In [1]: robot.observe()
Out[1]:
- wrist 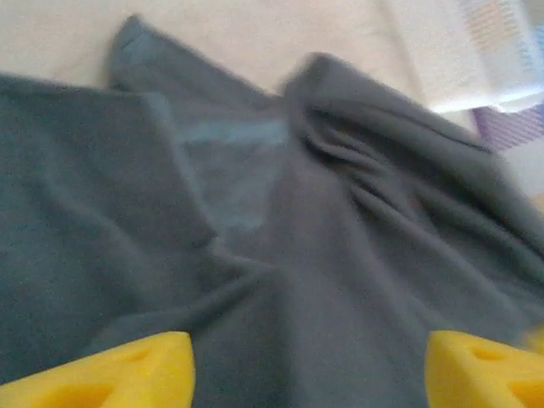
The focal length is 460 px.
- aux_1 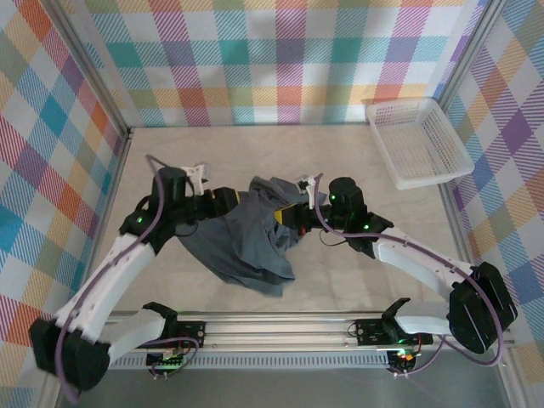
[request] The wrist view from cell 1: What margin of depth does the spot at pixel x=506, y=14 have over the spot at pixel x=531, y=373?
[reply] 0.626 meters
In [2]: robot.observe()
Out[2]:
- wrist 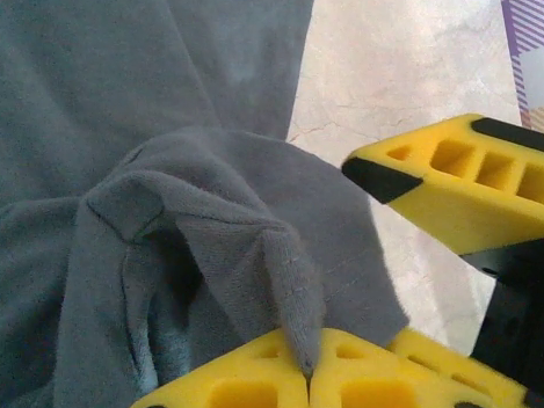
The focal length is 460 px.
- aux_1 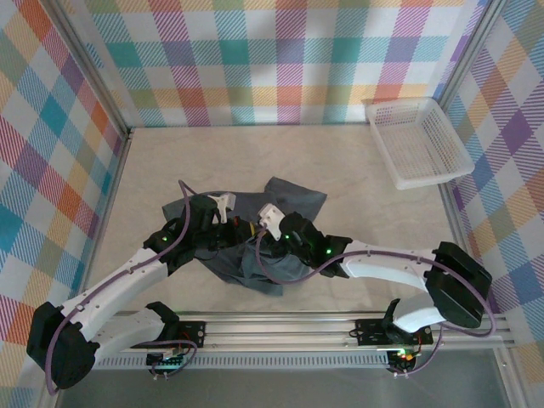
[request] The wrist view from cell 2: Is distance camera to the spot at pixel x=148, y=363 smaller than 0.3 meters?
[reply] Yes
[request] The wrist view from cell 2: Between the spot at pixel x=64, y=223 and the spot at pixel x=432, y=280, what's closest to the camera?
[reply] The spot at pixel x=64, y=223
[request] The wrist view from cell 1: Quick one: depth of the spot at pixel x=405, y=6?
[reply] 0.647 meters
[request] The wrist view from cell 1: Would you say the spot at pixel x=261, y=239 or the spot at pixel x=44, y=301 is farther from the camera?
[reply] The spot at pixel x=261, y=239
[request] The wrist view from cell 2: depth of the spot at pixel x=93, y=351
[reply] 0.143 meters
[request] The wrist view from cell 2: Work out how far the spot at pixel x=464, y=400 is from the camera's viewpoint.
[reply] 0.063 meters
